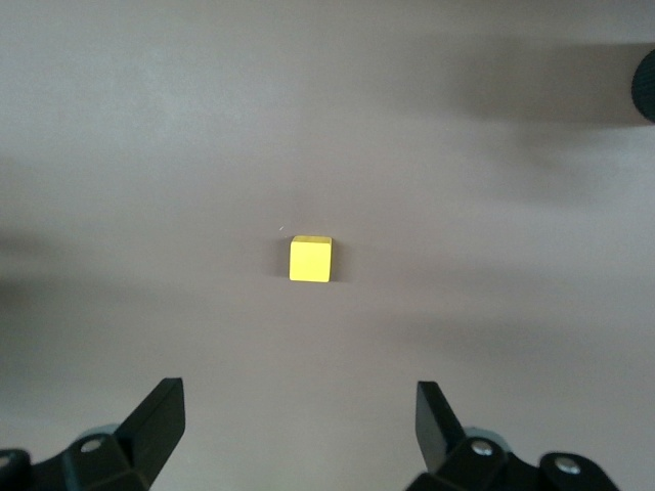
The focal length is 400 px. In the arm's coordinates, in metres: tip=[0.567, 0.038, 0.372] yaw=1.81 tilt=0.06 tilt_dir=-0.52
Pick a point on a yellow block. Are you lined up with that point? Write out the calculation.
Yellow block: pixel (310, 256)
Spot straight below the gripper: (330, 253)
Gap right in the image ≈ -0.024 m
Gap up in the image ≈ -0.003 m
Image right, in the arm's axes = (cos(yaw), sin(yaw)) = (cos(1.81), sin(1.81)) = (-0.237, 0.972)
Image up, in the arm's axes = (-sin(yaw), cos(yaw)) = (-0.972, -0.237)
Move = gap right * image right + gap up * image up = -0.024 * (-0.237, 0.972) + (-0.003) * (-0.972, -0.237) = (0.009, -0.023) m
Target = tip + move = (0.567, 0.038) + (0.009, -0.023) = (0.576, 0.015) m
Distance to move = sqrt(0.009^2 + (-0.023)^2) = 0.025 m
Lined up (within 0.02 m)? 0.025 >= 0.02, so no
